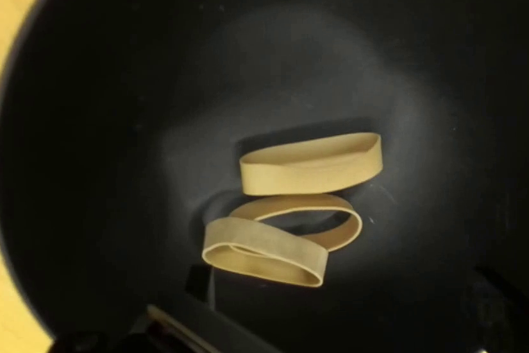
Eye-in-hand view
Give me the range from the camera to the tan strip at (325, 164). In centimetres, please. I'd say 17.8 centimetres.
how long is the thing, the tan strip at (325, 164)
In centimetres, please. Maybe 5.4 centimetres.
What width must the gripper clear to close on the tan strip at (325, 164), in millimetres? 21 millimetres, roughly.
